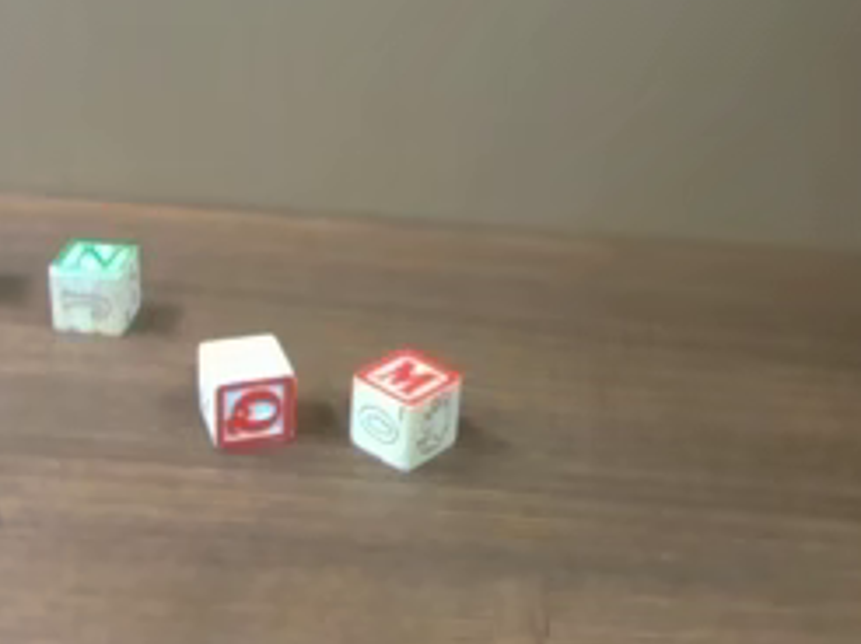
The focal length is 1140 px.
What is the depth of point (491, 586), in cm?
37.5
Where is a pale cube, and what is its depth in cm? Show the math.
Position in the image: (404, 407)
Edge pixels: (406, 351), (406, 467)
Size in the image = 467 - 351 = 116 px
Physical size ≈ 4.4 cm
Distance = focal length · physical size / size in the image = 1140 · 4.4 / 116 = 43.2 cm
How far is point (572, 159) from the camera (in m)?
0.628
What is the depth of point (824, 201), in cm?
65.1
